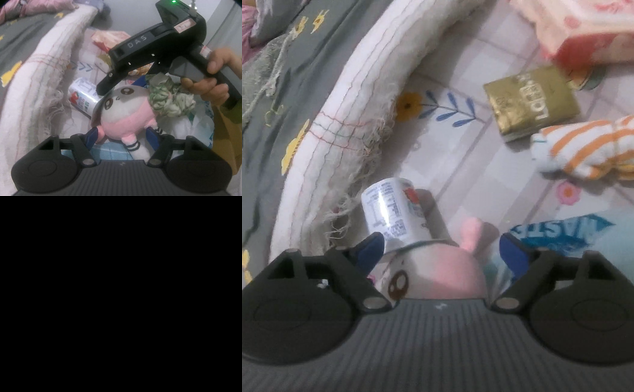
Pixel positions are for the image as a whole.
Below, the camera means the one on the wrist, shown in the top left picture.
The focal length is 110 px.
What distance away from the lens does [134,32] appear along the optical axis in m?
1.644

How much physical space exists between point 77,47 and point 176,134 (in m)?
0.358

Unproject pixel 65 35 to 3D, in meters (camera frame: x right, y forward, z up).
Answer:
(-0.144, 0.218, 0.169)

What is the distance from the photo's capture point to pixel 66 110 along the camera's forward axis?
186mm

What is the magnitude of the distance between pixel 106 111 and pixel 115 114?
1.8 cm

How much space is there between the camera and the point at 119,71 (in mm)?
134

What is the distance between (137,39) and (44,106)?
0.139m

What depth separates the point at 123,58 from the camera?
4.08 inches

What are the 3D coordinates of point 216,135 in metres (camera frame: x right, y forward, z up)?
(0.230, 0.194, -0.080)

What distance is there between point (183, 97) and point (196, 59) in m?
0.055

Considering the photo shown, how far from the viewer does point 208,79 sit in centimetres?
11.1

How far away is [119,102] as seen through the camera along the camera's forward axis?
15.6cm

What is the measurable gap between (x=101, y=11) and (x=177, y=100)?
129.1 cm

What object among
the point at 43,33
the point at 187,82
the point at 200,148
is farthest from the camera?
the point at 43,33

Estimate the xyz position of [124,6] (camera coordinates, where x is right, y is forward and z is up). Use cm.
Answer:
(3.6, 124.7, 146.8)

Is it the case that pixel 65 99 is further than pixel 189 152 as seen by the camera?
Yes

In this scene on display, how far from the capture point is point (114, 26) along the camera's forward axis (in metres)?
1.533

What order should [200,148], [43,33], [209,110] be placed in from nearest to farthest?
1. [200,148]
2. [209,110]
3. [43,33]

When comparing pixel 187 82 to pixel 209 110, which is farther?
pixel 209 110

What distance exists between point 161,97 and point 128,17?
185.0cm

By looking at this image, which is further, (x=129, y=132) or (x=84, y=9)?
(x=84, y=9)

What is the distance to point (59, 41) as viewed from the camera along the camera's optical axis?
19.4cm

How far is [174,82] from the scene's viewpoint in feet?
0.499
